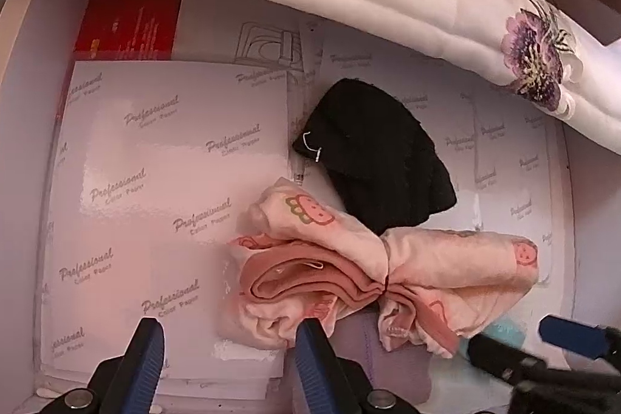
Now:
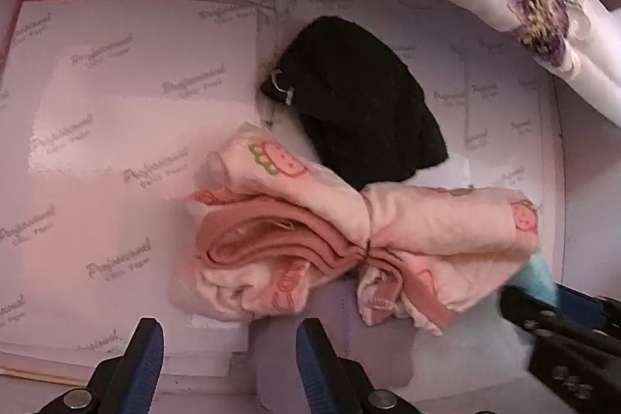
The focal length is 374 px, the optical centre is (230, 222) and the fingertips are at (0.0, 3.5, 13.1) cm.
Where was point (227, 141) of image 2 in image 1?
[266, 194]
